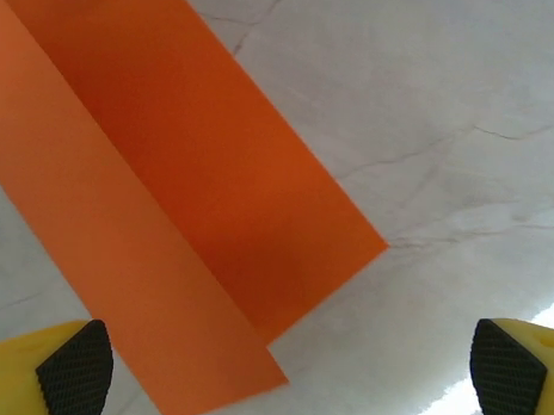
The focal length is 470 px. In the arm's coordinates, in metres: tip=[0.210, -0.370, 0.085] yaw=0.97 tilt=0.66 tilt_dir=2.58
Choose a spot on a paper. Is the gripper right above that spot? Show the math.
Paper: pixel (186, 154)
Where the gripper would land: (294, 310)
Gap right in the image ≈ -0.038 m
Gap up in the image ≈ 0.055 m
Image right, in the arm's axes = (cos(yaw), sin(yaw)) = (cos(0.97), sin(0.97)) = (0.565, 0.825)
Image up, in the arm's axes = (-sin(yaw), cos(yaw)) = (-0.825, 0.565)
Move = gap right × image right + gap up × image up = -0.038 × (0.565, 0.825) + 0.055 × (-0.825, 0.565) = (-0.067, 0.000) m
New position = tip + move = (0.210, -0.370) + (-0.067, 0.000) = (0.143, -0.370) m
Distance to move = √((-0.067)² + 0.000²) = 0.067 m
Lined up (within 0.02 m)? 0.067 ≥ 0.02, so no
